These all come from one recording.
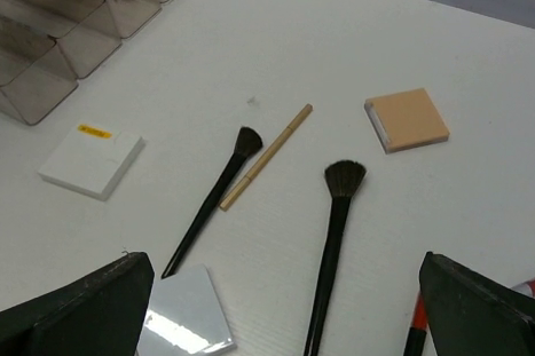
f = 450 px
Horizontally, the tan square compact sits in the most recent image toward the right.
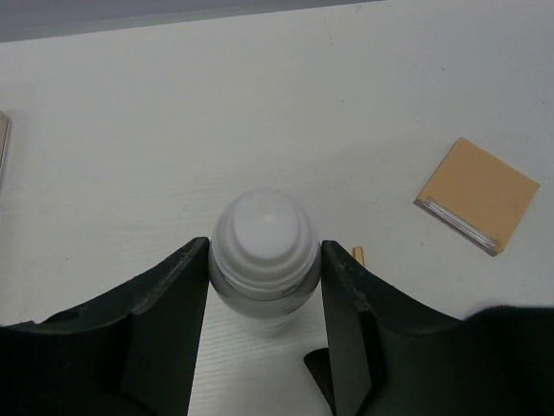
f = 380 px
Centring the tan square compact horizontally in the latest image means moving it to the left.
